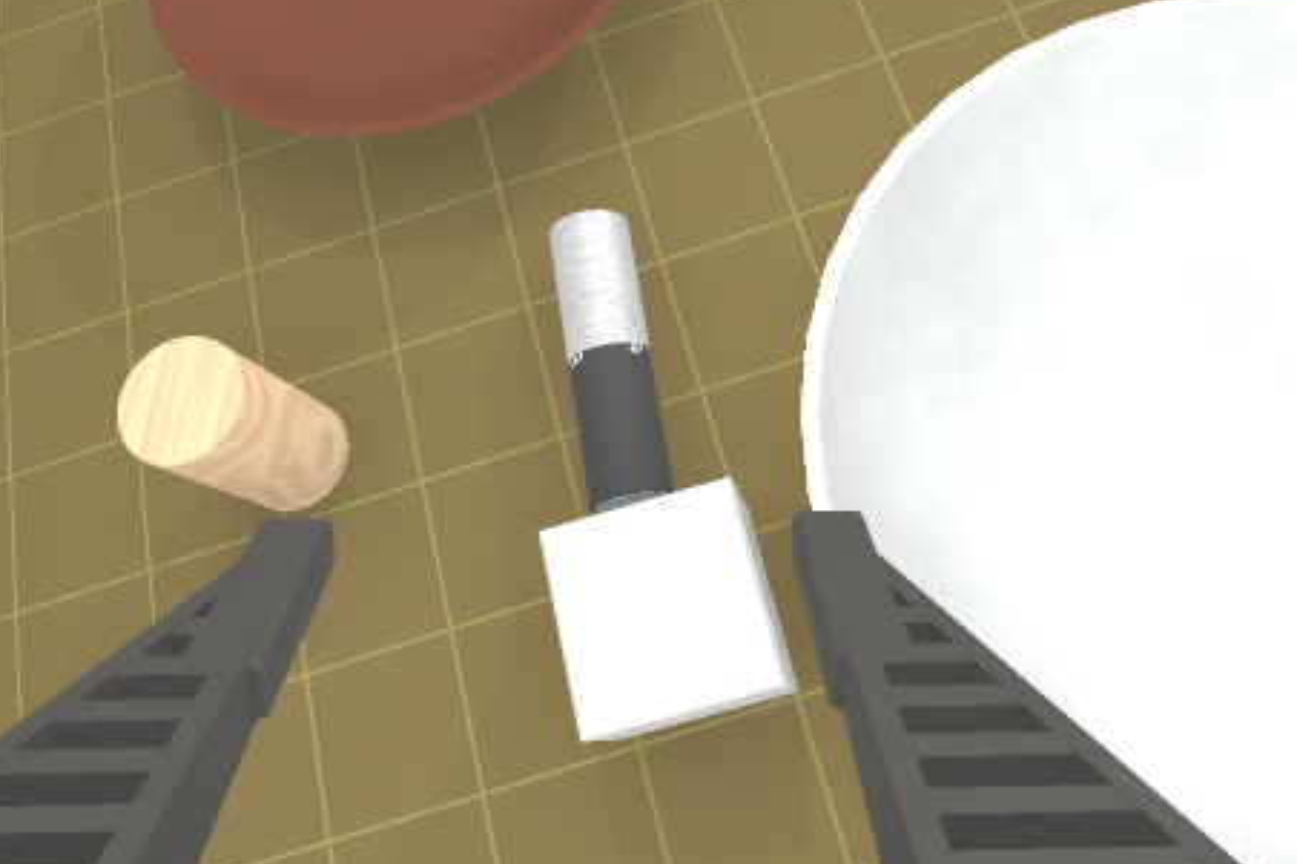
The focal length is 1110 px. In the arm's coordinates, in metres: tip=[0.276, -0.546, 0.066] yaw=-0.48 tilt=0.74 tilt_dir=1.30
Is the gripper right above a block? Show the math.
Block: at (664, 612)
Where the gripper would land if lowered vertically: (610, 567)
Gap right in the image: about 0.010 m
Gap up in the image: about -0.008 m
Image right, in the arm's axes = (cos(yaw), sin(yaw)) = (cos(-0.48), sin(-0.48)) = (0.887, -0.462)
Image up, in the arm's axes = (-sin(yaw), cos(yaw)) = (0.462, 0.887)
Move = gap right * image right + gap up * image up = 0.010 * (0.887, -0.462) + (-0.008) * (0.462, 0.887) = (0.005, -0.012) m
Target = tip + move = (0.276, -0.546) + (0.005, -0.012) = (0.281, -0.558) m
Distance to move = sqrt(0.005^2 + (-0.012)^2) = 0.013 m
Lined up (within 0.02 m)? 0.013 < 0.02, so yes
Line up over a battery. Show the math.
Battery: at (609, 363)
Where the gripper would land if lowered vertically: (610, 567)
Gap right in the image: about -0.004 m
Gap up in the image: about 0.044 m
Image right, in the arm's axes = (cos(yaw), sin(yaw)) = (cos(-0.48), sin(-0.48)) = (0.887, -0.462)
Image up, in the arm's axes = (-sin(yaw), cos(yaw)) = (0.462, 0.887)
Move = gap right * image right + gap up * image up = -0.004 * (0.887, -0.462) + 0.044 * (0.462, 0.887) = (0.017, 0.041) m
Target = tip + move = (0.276, -0.546) + (0.017, 0.041) = (0.293, -0.505) m
Distance to move = sqrt(0.017^2 + 0.041^2) = 0.044 m
Lined up to begin with (within 0.02 m)? 0.044 >= 0.02, so no
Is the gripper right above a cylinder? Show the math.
Cylinder: at (230, 426)
Where the gripper would land if lowered vertically: (610, 567)
Gap right in the image: about -0.071 m
Gap up in the image: about 0.027 m
Image right, in the arm's axes = (cos(yaw), sin(yaw)) = (cos(-0.48), sin(-0.48)) = (0.887, -0.462)
Image up, in the arm's axes = (-sin(yaw), cos(yaw)) = (0.462, 0.887)
Move = gap right * image right + gap up * image up = -0.071 * (0.887, -0.462) + 0.027 * (0.462, 0.887) = (-0.051, 0.057) m
Target = tip + move = (0.276, -0.546) + (-0.051, 0.057) = (0.225, -0.489) m
Distance to move = sqrt((-0.051)^2 + 0.057^2) = 0.076 m
Lined up (within 0.02 m)? 0.076 >= 0.02, so no
